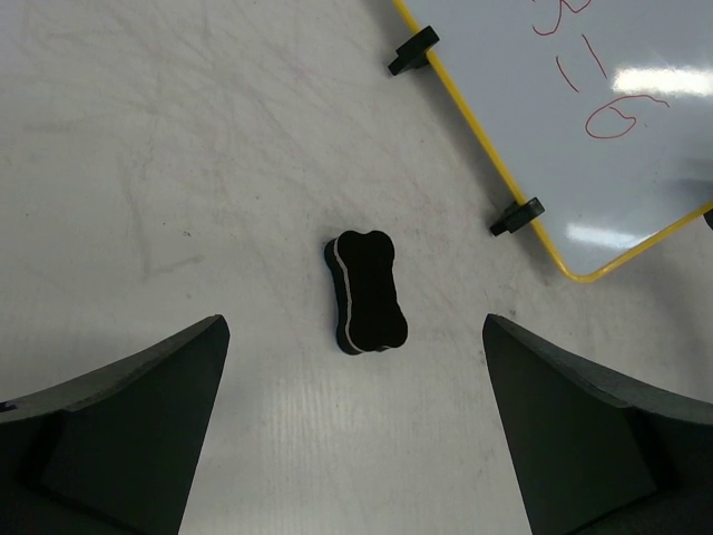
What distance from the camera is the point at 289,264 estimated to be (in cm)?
25.1

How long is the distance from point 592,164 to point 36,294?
35.9cm

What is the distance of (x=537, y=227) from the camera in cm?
33.8

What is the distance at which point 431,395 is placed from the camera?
279 millimetres

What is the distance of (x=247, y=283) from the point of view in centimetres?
23.7

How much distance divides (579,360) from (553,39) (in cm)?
30.3

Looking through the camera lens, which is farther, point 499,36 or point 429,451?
point 499,36

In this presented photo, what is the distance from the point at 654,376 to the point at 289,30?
42.9 centimetres

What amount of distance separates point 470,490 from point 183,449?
221 mm

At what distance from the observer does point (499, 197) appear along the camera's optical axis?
354mm

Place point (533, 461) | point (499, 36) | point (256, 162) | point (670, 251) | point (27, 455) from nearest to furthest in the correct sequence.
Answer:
point (27, 455) → point (533, 461) → point (256, 162) → point (499, 36) → point (670, 251)

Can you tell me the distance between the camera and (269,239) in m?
0.248

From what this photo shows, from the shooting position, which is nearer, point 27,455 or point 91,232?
point 27,455

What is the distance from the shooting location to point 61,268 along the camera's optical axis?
19.6cm

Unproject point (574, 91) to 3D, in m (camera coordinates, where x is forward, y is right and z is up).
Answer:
(0.322, 0.160, 0.136)

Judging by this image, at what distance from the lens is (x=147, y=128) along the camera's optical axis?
0.751 ft

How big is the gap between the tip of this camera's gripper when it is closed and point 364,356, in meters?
0.117

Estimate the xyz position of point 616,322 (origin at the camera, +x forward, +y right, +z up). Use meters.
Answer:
(0.395, 0.235, -0.044)

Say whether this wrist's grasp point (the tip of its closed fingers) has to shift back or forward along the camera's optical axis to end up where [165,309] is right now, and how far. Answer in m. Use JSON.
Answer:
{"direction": "forward", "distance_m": 0.064}

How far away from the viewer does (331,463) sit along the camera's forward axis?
237 mm

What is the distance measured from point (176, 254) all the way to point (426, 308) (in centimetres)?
15.8

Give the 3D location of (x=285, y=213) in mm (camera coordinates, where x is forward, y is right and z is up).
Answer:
(257, -43, 36)

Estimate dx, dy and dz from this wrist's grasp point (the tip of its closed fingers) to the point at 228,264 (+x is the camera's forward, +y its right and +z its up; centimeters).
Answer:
(8.5, -6.8, 2.2)

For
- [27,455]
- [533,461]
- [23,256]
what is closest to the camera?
[27,455]

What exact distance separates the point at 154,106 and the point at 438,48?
0.207 meters

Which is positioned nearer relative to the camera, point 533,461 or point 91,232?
point 533,461

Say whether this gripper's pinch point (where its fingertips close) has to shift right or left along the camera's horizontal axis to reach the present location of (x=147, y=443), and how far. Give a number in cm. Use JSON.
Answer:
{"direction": "left", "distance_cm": 4.5}
